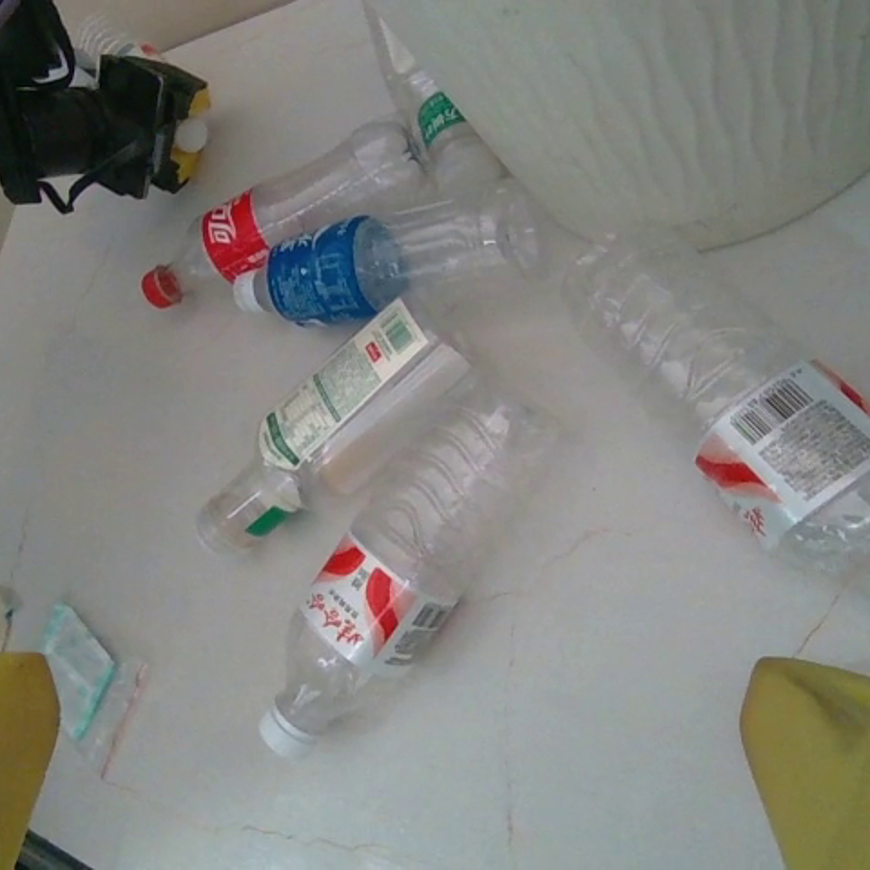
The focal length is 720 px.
Operator: Lateral shift needed to align the end effector with the blue-label bottle located at x=328, y=272? I need it in centimetres.
Robot: 4.1 left
Operator: Left or right of the gripper: the barcode-label bottle located at x=773, y=452?
Robot: right
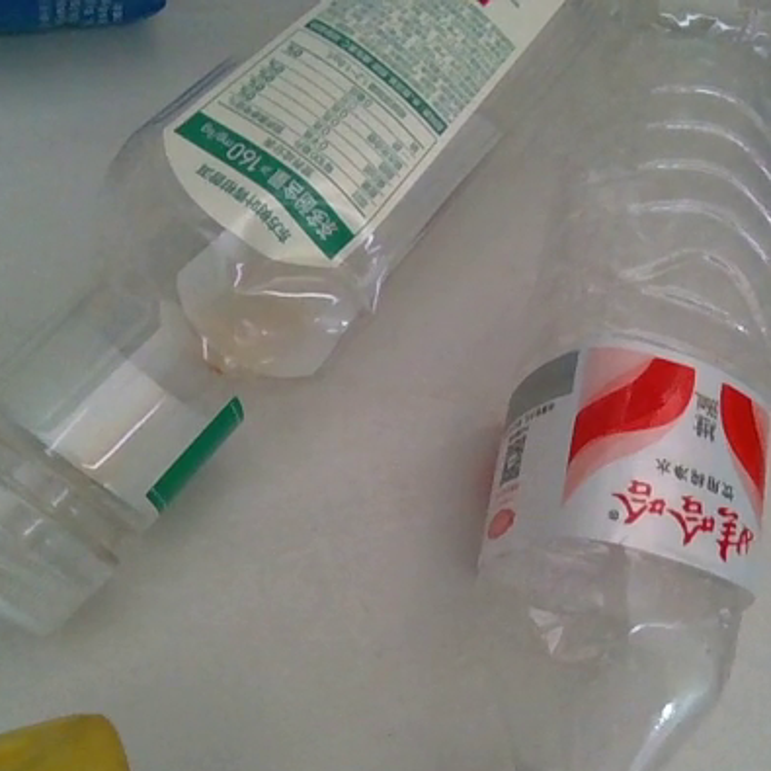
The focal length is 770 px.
Operator: Lateral shift needed to align the end effector with the green-labelled bottle located at x=260, y=213? I need it in centimetres.
Robot: 4.7 left
